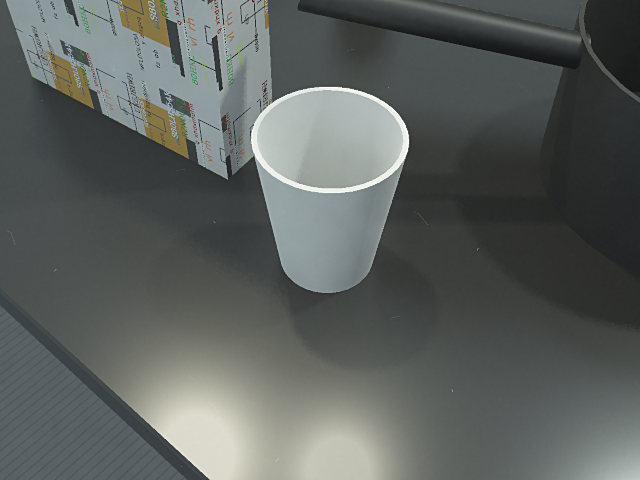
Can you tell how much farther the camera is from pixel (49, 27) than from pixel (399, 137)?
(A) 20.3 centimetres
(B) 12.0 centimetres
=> B
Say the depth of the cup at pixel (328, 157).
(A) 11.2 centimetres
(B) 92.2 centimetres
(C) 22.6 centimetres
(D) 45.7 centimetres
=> D
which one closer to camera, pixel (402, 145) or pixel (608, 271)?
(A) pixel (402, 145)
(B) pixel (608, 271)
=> A
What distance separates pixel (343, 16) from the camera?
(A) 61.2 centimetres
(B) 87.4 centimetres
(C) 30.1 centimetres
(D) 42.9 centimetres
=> D
